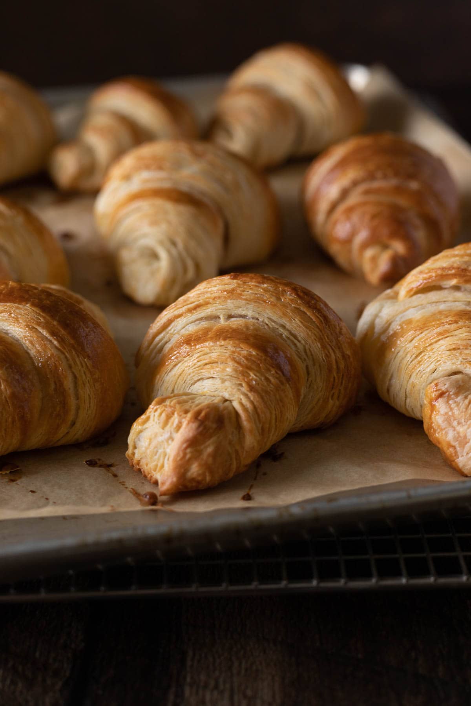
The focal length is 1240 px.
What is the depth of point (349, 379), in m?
0.489
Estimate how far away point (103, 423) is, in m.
0.487
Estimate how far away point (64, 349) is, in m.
0.472
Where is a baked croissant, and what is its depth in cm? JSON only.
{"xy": [236, 377], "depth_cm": 45.9}
